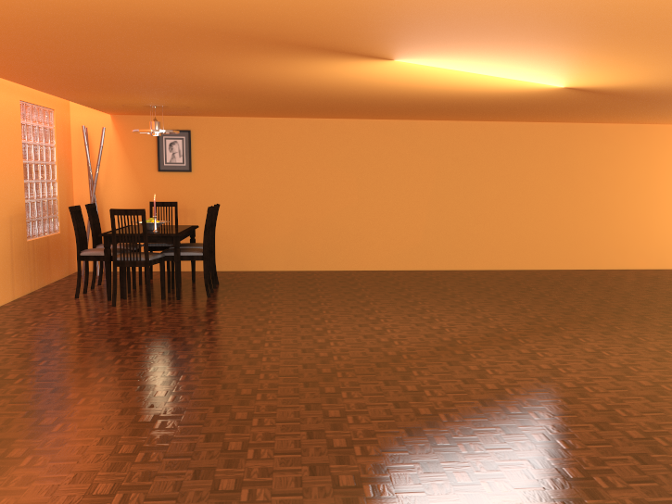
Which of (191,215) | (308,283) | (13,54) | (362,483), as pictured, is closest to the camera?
(362,483)

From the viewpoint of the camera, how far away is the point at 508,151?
9450 mm

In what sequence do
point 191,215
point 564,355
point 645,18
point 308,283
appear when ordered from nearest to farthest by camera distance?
point 645,18, point 564,355, point 308,283, point 191,215

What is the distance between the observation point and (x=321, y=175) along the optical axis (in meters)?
9.36

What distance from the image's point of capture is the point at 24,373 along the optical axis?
179 inches

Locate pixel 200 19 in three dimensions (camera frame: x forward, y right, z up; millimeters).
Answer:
(3491, -556, 957)

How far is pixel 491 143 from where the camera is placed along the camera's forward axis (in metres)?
9.43

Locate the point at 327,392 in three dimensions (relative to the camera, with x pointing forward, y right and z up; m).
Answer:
(4.12, -0.04, -0.71)

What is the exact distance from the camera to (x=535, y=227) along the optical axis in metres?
9.54

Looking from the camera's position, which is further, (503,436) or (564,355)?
(564,355)

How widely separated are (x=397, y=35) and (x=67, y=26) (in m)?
1.45

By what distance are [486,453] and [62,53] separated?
3.07 meters

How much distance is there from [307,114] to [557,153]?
2.99m

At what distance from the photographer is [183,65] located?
4944 millimetres

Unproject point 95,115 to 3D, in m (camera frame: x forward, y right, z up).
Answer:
(9.17, -2.59, 1.47)

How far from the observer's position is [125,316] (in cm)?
639

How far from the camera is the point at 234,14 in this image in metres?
3.35

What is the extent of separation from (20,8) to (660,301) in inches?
226

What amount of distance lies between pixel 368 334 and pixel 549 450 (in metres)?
2.51

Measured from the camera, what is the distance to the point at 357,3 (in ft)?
10.1

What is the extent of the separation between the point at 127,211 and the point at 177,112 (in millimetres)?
2249

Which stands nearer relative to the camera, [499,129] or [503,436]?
[503,436]

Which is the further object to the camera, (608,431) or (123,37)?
(123,37)
